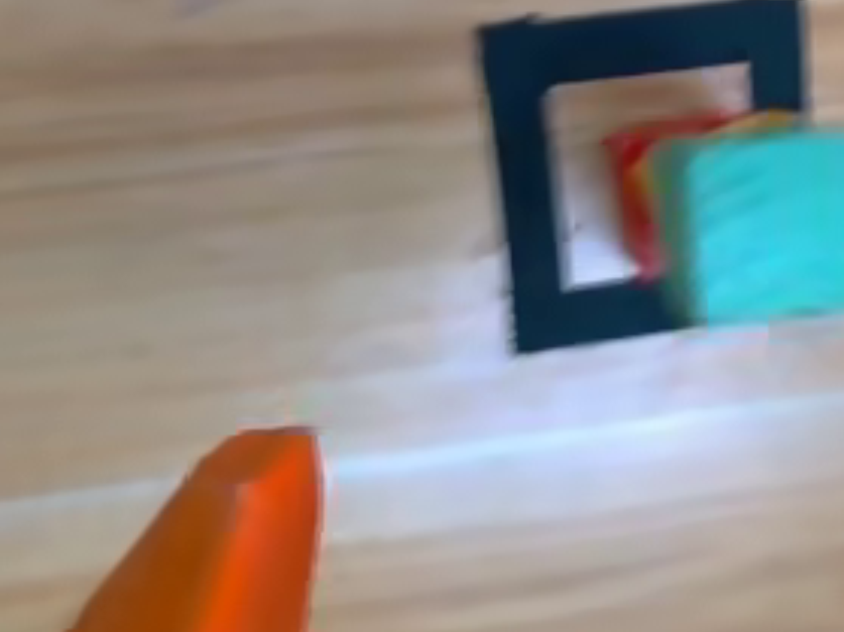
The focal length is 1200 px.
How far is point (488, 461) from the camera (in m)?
0.392
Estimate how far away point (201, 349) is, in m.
0.372
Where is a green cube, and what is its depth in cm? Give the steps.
Location: (760, 213)
Endpoints: (756, 136), (774, 319)
Size in the image = √((774 − 756)² + (319 − 136)²) = 184 px
Actual size ≈ 4.6 cm
Distance = focal length × actual size ÷ size in the image = 1200 × 4.6 ÷ 184 = 30.0 cm
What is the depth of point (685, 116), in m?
0.371
